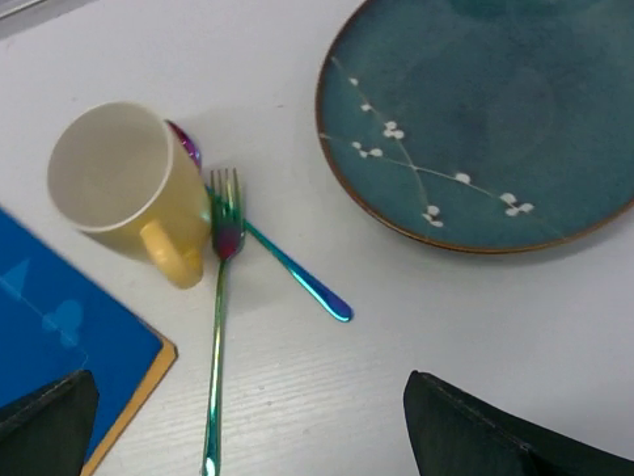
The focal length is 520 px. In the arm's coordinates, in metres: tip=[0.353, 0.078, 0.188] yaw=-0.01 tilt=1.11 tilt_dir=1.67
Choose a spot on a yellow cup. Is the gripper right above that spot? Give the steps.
Yellow cup: at (127, 175)
Going straight down, the gripper lands at: (315, 412)
Error right in the picture ≈ -0.108 m
Error up in the picture ≈ 0.148 m
Picture right, in the arm's axes = (cos(yaw), sin(yaw)) = (cos(-0.01), sin(-0.01)) = (1.000, -0.010)
Picture up, in the arm's axes = (-sin(yaw), cos(yaw)) = (0.010, 1.000)
Move = error right × picture right + error up × picture up = -0.108 × (1.000, -0.010) + 0.148 × (0.010, 1.000) = (-0.107, 0.149) m
Goal = tip + move = (0.353, 0.078) + (-0.107, 0.149) = (0.246, 0.227) m
Length of the move = √((-0.107)² + 0.149²) = 0.183 m
Lined up (within 0.02 m)? 0.183 ≥ 0.02, so no
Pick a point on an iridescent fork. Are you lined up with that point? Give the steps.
Iridescent fork: at (216, 338)
Going straight down, the gripper lands at: (315, 412)
Error right in the picture ≈ -0.065 m
Error up in the picture ≈ 0.050 m
Picture right, in the arm's axes = (cos(yaw), sin(yaw)) = (cos(-0.01), sin(-0.01)) = (1.000, -0.010)
Picture up, in the arm's axes = (-sin(yaw), cos(yaw)) = (0.010, 1.000)
Move = error right × picture right + error up × picture up = -0.065 × (1.000, -0.010) + 0.050 × (0.010, 1.000) = (-0.065, 0.051) m
Goal = tip + move = (0.353, 0.078) + (-0.065, 0.051) = (0.288, 0.129) m
Length of the move = √((-0.065)² + 0.051²) = 0.083 m
Lined up (within 0.02 m)? 0.083 ≥ 0.02, so no
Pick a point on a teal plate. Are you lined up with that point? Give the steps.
Teal plate: at (487, 122)
Going straight down, the gripper lands at: (315, 412)
Error right in the picture ≈ 0.119 m
Error up in the picture ≈ 0.180 m
Picture right, in the arm's axes = (cos(yaw), sin(yaw)) = (cos(-0.01), sin(-0.01)) = (1.000, -0.010)
Picture up, in the arm's axes = (-sin(yaw), cos(yaw)) = (0.010, 1.000)
Move = error right × picture right + error up × picture up = 0.119 × (1.000, -0.010) + 0.180 × (0.010, 1.000) = (0.121, 0.179) m
Goal = tip + move = (0.353, 0.078) + (0.121, 0.179) = (0.474, 0.257) m
Length of the move = √(0.121² + 0.179²) = 0.216 m
Lined up (within 0.02 m)? 0.216 ≥ 0.02, so no
